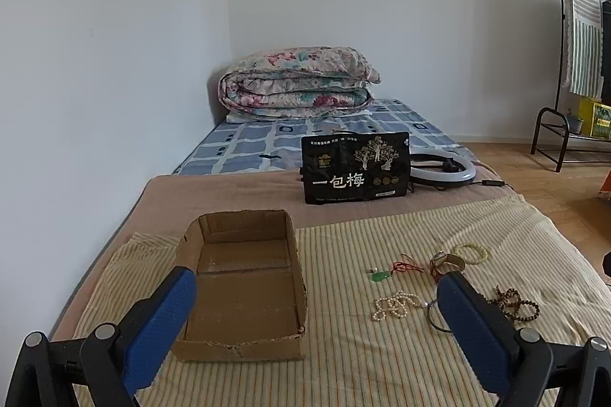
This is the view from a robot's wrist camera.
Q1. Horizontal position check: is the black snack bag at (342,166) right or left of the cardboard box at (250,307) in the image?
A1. Right

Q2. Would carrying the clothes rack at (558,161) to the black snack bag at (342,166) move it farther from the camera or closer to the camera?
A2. Closer

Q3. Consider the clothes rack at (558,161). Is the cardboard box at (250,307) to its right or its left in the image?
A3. Left

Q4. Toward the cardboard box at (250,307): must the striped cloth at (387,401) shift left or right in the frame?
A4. Left

